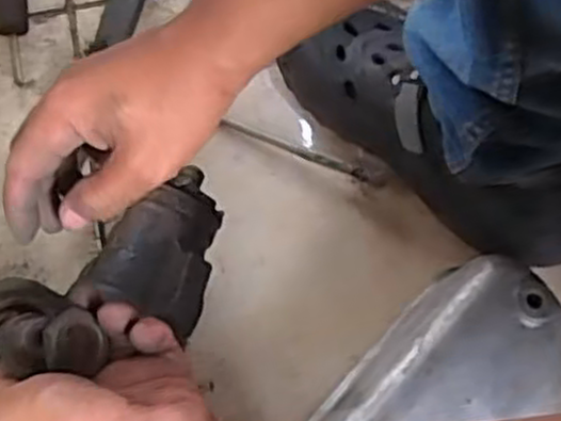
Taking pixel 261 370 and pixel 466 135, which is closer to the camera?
pixel 466 135

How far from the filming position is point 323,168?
658 mm

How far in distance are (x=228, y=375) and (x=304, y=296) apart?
83 millimetres

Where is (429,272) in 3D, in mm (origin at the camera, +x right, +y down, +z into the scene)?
(107, 45, 646)

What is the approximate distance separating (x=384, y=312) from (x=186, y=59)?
12.99 inches

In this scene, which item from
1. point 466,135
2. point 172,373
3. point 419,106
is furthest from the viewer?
point 419,106

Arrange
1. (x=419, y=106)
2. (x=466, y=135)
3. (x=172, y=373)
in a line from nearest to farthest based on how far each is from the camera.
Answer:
1. (x=172, y=373)
2. (x=466, y=135)
3. (x=419, y=106)

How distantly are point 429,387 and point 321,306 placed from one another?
0.376 feet

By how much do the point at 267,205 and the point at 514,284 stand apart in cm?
18.4

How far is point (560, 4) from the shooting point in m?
0.494

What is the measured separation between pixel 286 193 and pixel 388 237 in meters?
0.083

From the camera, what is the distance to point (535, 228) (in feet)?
1.960

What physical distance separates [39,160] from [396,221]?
1.147ft

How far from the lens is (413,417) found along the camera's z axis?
538 millimetres

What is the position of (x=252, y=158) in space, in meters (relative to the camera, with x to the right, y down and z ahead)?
(-0.024, -0.042, 0.651)

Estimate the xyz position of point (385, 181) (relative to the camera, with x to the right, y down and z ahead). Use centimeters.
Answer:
(7.8, -2.3, 65.6)

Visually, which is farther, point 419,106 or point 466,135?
point 419,106

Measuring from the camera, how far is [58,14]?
695 mm

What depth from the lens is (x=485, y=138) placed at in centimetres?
53.1

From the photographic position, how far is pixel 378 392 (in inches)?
21.35

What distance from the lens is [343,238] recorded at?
2.136 ft

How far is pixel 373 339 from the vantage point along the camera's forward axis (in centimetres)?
62.5
